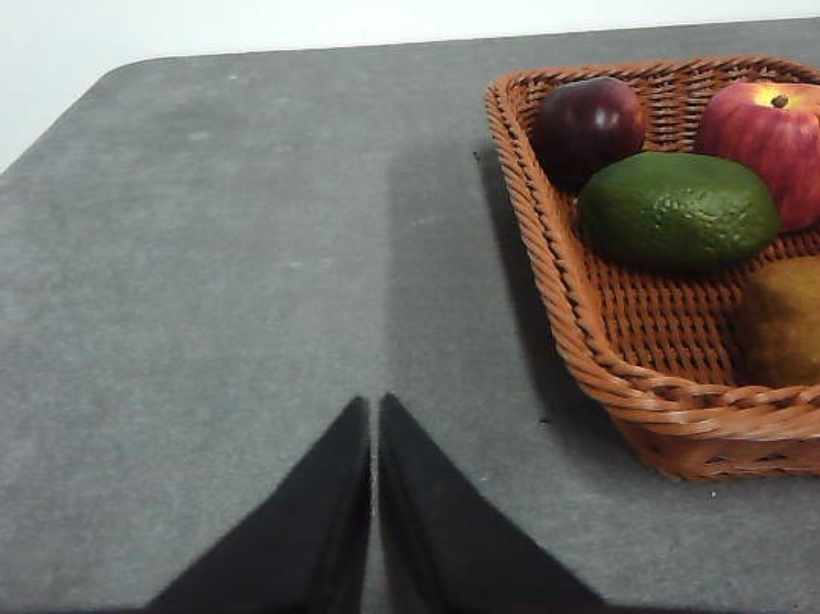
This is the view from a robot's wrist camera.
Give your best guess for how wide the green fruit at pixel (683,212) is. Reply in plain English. I'd say 0.053 m.
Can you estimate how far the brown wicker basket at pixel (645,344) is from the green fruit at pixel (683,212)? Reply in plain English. I'd say 0.060 m.
